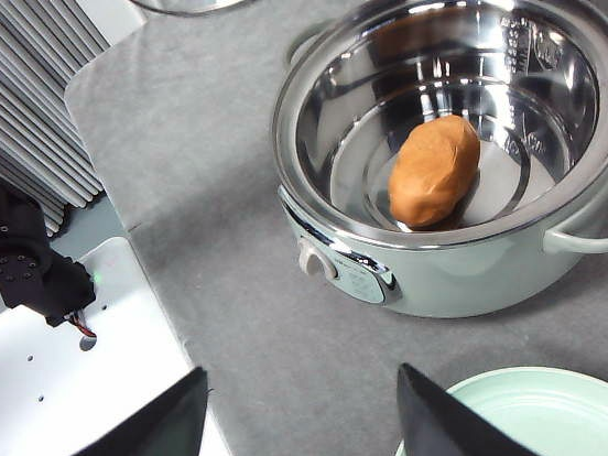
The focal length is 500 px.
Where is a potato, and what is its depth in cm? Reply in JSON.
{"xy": [434, 167], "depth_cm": 35.6}
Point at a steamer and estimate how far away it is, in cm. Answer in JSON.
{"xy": [456, 270], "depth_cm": 31.5}
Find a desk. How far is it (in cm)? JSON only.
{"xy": [226, 266], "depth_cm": 50.1}
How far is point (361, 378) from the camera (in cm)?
41.0
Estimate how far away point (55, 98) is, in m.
1.429
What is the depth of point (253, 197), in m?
0.530
